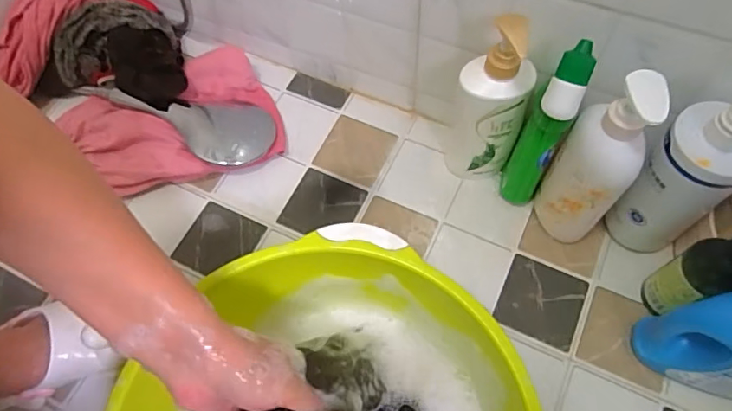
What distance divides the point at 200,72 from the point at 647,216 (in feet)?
2.033

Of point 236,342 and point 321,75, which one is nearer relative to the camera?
point 236,342

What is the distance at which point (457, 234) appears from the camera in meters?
0.643

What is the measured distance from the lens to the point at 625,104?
1.466ft

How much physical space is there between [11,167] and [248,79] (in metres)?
0.491

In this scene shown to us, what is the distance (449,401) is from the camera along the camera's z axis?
1.597 ft

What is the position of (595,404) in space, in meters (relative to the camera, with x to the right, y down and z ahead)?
(0.254, 0.221, 0.546)

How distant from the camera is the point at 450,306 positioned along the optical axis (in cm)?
46.5

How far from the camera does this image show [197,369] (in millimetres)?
323

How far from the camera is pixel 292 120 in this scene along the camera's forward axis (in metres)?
0.732

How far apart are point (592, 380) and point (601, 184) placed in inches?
9.02

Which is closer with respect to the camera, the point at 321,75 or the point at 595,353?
the point at 595,353

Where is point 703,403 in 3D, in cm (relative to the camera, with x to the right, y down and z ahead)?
(36.9, 21.7, 53.8)

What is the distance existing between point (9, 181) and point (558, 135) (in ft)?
1.506

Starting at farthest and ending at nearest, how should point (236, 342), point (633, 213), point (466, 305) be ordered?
point (633, 213)
point (466, 305)
point (236, 342)

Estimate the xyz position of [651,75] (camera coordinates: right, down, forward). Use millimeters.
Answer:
(242, -110, 418)

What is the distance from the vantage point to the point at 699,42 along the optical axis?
0.447 m

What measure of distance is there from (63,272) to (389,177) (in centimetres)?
45.1

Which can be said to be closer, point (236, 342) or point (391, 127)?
point (236, 342)

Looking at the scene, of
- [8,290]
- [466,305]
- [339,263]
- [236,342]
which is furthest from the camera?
[8,290]

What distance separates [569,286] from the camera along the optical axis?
1.991 feet

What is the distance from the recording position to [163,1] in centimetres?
79.2

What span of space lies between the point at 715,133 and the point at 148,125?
2.213ft
